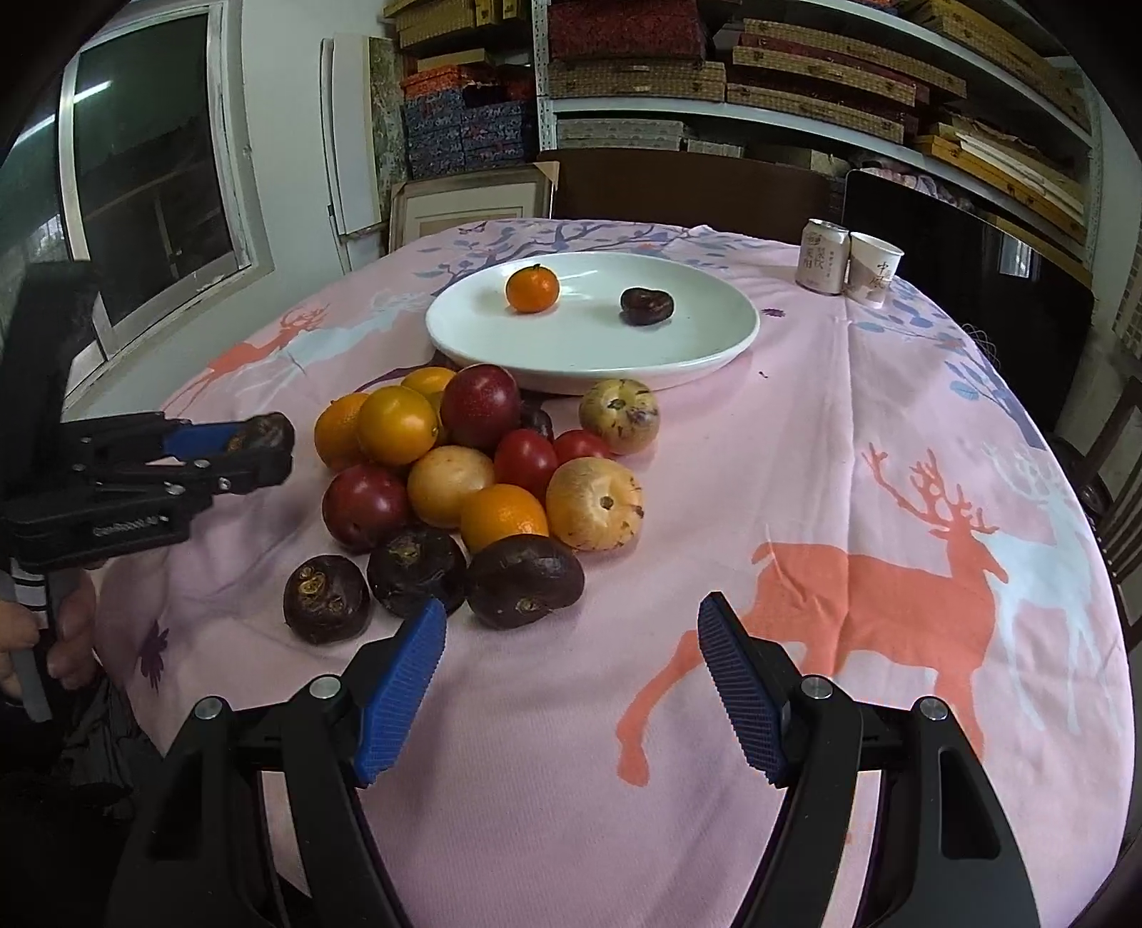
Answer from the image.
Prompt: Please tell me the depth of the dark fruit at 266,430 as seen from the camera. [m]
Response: I'd say 0.172m.

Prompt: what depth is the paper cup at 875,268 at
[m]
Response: Looks like 0.384m.

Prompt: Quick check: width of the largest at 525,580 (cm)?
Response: Somewhere near 4.0cm.

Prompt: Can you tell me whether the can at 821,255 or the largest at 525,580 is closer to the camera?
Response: Pretty sure it's the largest.

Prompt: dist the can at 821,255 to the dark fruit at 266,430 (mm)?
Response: Roughly 567mm.

